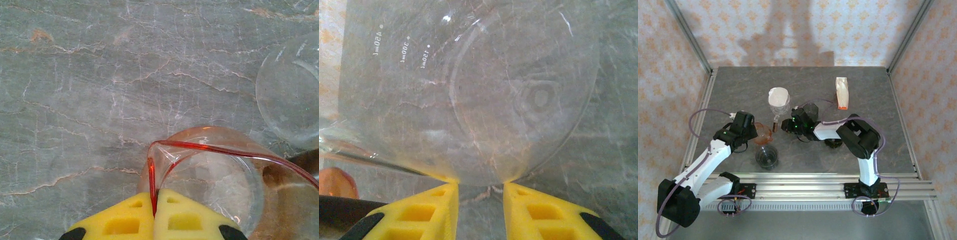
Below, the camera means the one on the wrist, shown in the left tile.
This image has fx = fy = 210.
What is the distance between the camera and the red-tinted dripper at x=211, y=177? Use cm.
20.2cm
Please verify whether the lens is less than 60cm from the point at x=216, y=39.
yes
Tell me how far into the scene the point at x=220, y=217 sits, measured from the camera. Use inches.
2.7in
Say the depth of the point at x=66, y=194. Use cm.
18.0cm
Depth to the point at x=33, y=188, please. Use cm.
17.5cm
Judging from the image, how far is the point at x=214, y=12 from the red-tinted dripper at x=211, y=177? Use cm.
17.6cm
